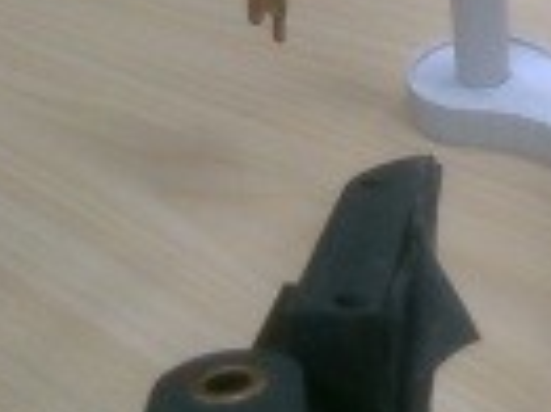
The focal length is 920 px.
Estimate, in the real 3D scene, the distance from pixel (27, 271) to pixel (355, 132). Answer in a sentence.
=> The real-world distance between pixel (27, 271) and pixel (355, 132) is approximately 11.7 cm.
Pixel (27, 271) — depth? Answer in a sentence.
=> Pixel (27, 271) lies at roughly 30.9 cm from the camera.
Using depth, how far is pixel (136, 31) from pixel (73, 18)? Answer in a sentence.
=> The vector from pixel (136, 31) to pixel (73, 18) has a length of 3.7 cm.
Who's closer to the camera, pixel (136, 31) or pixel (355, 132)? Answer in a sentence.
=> From the camera's viewpoint, the closer of pixel (136, 31) and pixel (355, 132) is pixel (355, 132).
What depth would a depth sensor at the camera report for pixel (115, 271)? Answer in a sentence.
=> Pixel (115, 271) appears at a camera distance of 30.1 cm.
